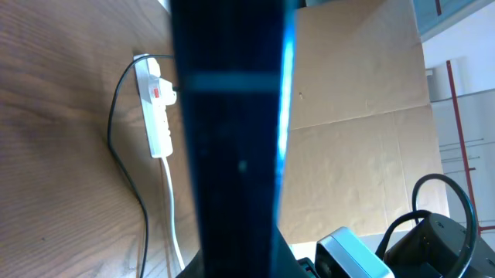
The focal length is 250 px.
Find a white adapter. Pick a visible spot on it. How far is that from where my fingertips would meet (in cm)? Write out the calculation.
Where the fingertips would meet: pixel (247, 228), depth ~ 9.5 cm
White adapter: pixel (157, 93), depth ~ 46.8 cm
Ahead = object depth - fingertip depth = 46.8 - 9.5 = 37.3 cm
Right of the fingertips ~ -17.1 cm
Down from the fingertips ~ -11.9 cm
Straight-line distance = sqrt(ahead**2 + right**2 + down**2) = sqrt(37.3**2 + (-17.1)**2 + (-11.9)**2) = 42.7 cm
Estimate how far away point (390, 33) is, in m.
0.79
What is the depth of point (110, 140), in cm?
37.8
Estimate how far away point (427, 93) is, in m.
0.79
